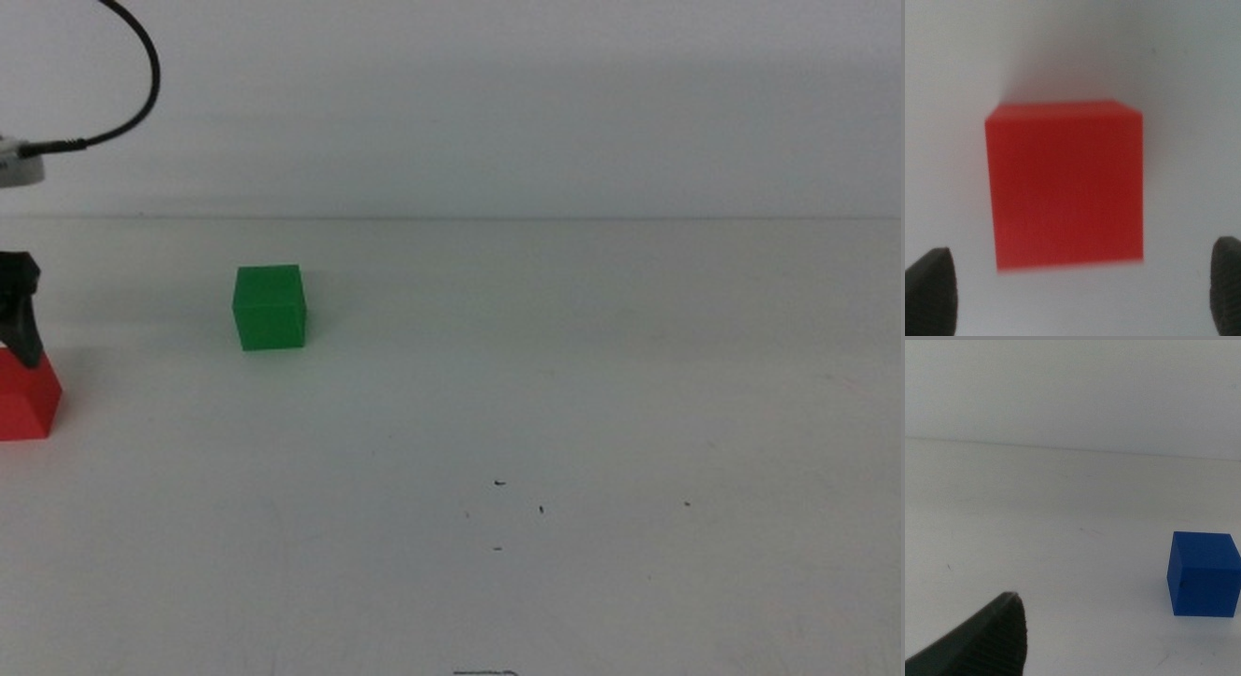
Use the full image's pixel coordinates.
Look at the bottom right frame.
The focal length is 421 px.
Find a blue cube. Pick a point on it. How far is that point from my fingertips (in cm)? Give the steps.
Where the fingertips would meet: at (1153, 623), depth ≈ 11.9 cm
Blue cube: at (1205, 572), depth ≈ 32.1 cm
Ahead = object depth - fingertip depth = 32.1 - 11.9 = 20.2 cm
Right of the fingertips ≈ 5.3 cm
Down from the fingertips ≈ 1.6 cm
Total distance = sqrt(ahead^2 + right^2 + down^2) = sqrt(20.2^2 + 5.3^2 + 1.6^2) = 20.9 cm
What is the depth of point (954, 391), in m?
0.589
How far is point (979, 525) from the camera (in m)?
0.436
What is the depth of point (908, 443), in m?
0.615
